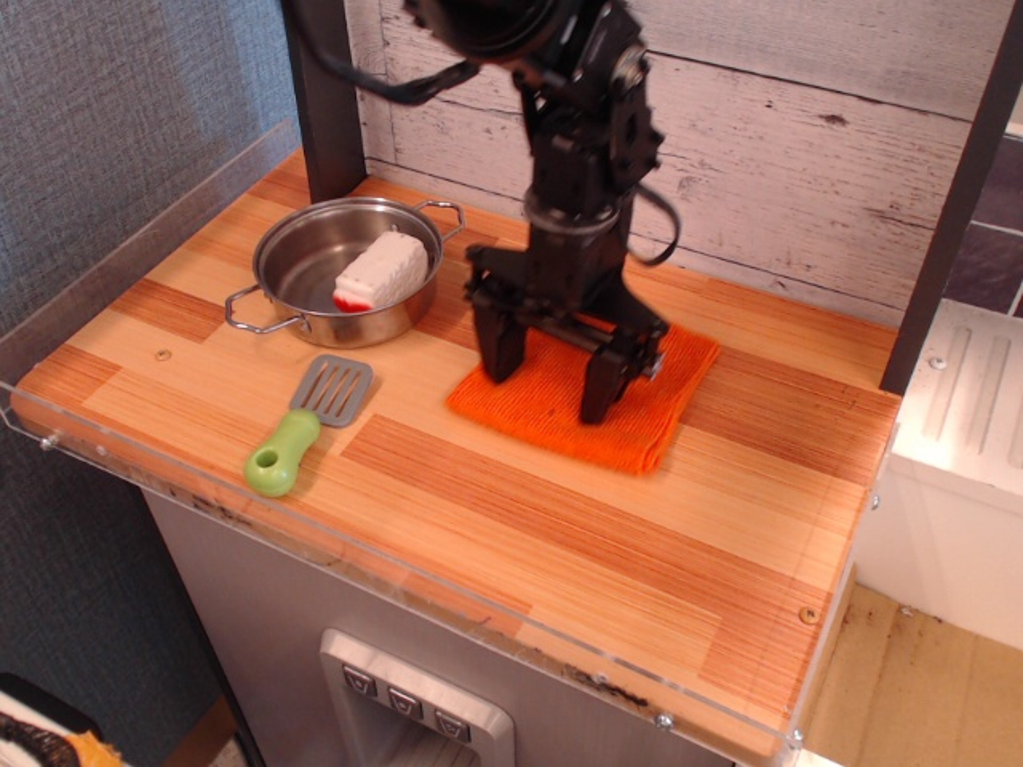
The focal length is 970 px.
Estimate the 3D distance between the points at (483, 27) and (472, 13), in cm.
0.5
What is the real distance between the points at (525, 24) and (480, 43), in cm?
1.5
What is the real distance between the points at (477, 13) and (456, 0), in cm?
0.8
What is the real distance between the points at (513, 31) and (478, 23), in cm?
1.1
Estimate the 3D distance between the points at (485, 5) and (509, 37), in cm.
1.6
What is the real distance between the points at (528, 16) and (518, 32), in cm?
0.6
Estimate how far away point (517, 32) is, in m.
0.281
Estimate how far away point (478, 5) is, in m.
0.269
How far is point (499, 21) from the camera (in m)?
0.278
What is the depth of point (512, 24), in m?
0.277
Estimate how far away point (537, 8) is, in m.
0.276
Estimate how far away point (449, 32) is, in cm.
28.6
